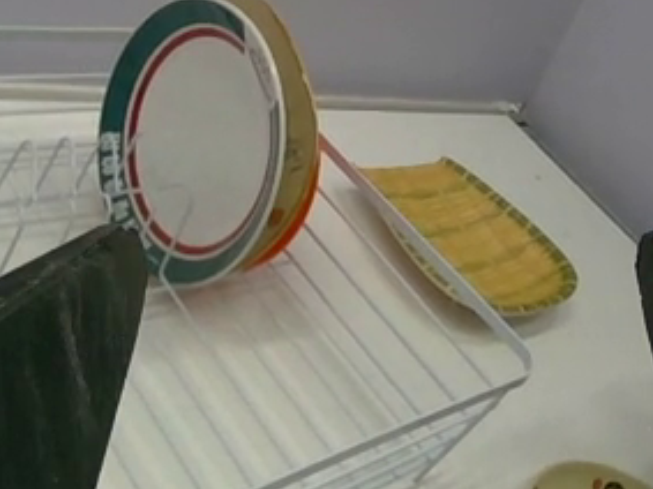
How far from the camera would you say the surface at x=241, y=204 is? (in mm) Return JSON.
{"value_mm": 596}
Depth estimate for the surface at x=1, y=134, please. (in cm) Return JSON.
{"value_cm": 73.9}
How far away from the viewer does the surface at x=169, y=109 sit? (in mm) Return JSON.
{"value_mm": 657}
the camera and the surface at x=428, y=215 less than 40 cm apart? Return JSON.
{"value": false}
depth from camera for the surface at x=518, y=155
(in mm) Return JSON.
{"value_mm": 1045}
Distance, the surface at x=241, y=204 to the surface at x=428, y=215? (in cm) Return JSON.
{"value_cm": 29.0}
